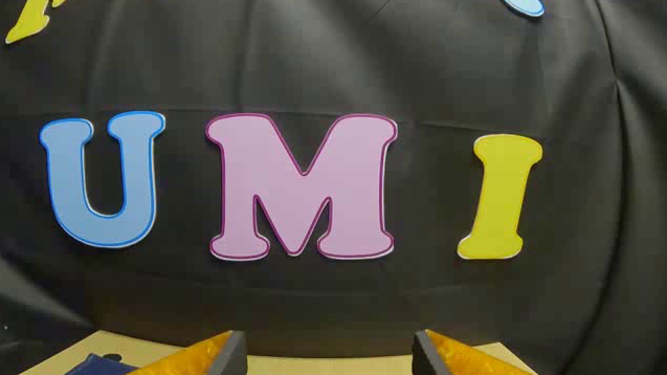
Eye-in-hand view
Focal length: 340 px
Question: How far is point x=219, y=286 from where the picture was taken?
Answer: The depth is 22.3 in.

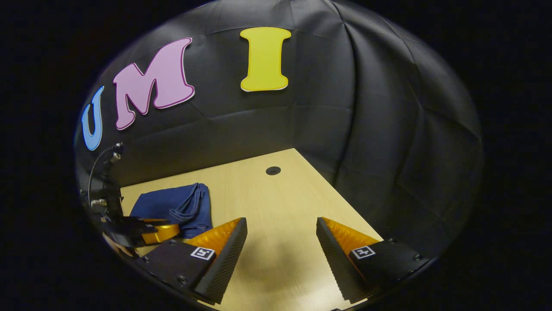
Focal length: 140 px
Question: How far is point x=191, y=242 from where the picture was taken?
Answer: The depth is 3.1 in.

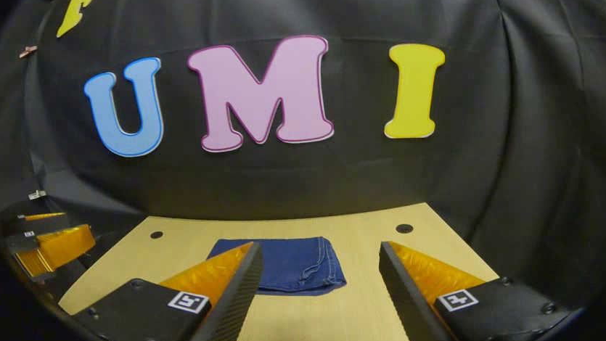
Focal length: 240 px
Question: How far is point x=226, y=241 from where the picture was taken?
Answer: The depth is 26.7 in.

